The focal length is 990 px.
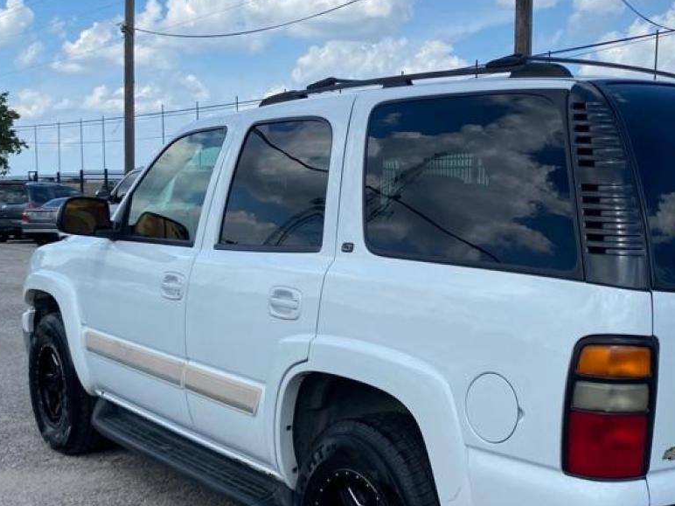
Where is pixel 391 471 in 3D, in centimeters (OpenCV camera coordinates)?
(17, 68, 304)

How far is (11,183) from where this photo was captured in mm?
33709

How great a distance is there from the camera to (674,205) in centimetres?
269

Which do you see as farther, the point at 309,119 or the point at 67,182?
the point at 67,182

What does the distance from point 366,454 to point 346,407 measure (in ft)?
1.51

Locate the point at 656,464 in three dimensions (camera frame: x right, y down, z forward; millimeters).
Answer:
(851, 564, 2545)

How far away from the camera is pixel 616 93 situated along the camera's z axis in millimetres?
2865

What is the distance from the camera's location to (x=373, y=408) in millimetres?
3436

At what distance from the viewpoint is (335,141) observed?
366 centimetres

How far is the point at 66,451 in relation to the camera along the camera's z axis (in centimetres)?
585

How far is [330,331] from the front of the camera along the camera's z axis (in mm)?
3375

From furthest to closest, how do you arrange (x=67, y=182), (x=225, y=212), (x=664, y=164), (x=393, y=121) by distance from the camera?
(x=67, y=182), (x=225, y=212), (x=393, y=121), (x=664, y=164)

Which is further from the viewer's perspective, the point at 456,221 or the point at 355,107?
the point at 355,107

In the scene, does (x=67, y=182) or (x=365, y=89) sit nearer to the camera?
(x=365, y=89)

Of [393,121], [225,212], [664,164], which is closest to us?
[664,164]

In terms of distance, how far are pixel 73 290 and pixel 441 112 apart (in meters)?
2.83

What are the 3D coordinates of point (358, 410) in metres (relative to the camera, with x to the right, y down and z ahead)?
(0.07, 0.57, 3.54)

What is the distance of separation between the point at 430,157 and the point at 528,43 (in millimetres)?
12629

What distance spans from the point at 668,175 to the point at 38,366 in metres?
4.39

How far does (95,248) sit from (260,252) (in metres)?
1.60

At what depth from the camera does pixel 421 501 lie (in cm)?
297

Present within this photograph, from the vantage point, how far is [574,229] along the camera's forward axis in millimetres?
2681

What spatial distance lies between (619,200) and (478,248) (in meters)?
0.48
